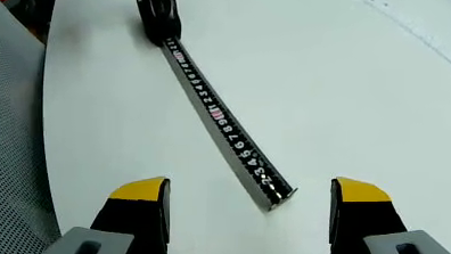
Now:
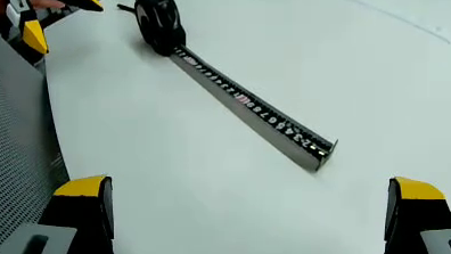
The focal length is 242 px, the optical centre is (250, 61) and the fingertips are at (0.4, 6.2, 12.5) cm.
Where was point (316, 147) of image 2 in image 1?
[275, 188]
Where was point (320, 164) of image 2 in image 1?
[275, 206]
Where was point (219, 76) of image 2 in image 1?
[201, 81]
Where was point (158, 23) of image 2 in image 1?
[152, 12]
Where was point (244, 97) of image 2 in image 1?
[219, 111]
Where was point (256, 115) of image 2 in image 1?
[224, 136]
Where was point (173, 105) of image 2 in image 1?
[150, 104]
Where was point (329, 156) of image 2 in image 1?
[286, 200]
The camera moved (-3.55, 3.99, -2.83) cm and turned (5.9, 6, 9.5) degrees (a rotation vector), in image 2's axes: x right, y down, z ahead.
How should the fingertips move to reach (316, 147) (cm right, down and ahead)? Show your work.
Same point in image 1: (275, 188)
Lens distortion: too large to triangulate
Depth by eye ≈ 18.7 cm
Right of the camera ≈ 5.5 cm
Down from the camera ≈ 7.2 cm
From the fingertips = (right, down, depth) - fingertips = (5.5, 7.2, 18.7) - (0.4, 6.2, 12.5) = (5.1, 1.0, 6.2) cm
Would the fingertips close on that exact spot? no
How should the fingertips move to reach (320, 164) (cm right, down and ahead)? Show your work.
Same point in image 1: (275, 206)
Lens distortion: too large to triangulate
Depth by eye ≈ 17.8 cm
Right of the camera ≈ 5.7 cm
Down from the camera ≈ 8.4 cm
From the fingertips = (right, down, depth) - fingertips = (5.7, 8.4, 17.8) - (0.4, 6.2, 12.5) = (5.3, 2.2, 5.3) cm
Would the fingertips close on that exact spot? no
